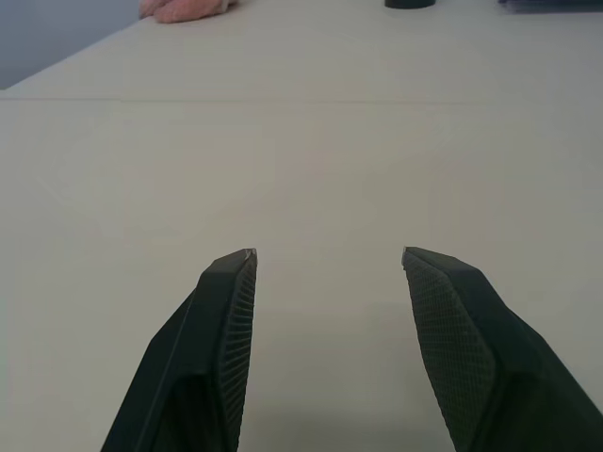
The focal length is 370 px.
Does the gap between the lens and pixel (220,356) exceed 44 millimeters? Answer: yes
Estimate the distance between the camera and pixel (22,86). No need to be exact. Answer: 372 millimeters
what is distance of pixel (244,376) to the camera
No need to be exact. Answer: 73 millimeters
How far into the scene is pixel (196,315), counting from the camera? No need to be exact. Answer: 67 millimeters
Tell me how far into the scene pixel (201,292) sits, measured from the camera. No need to be exact. Answer: 73 millimeters
